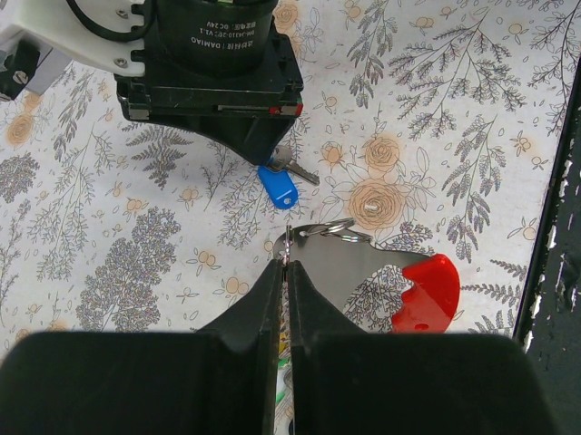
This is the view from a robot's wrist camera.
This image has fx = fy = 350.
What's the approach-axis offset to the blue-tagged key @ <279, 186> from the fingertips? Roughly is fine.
About 12 cm.
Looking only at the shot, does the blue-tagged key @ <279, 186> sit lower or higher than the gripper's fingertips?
Higher.
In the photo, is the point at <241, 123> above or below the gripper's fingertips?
Above.
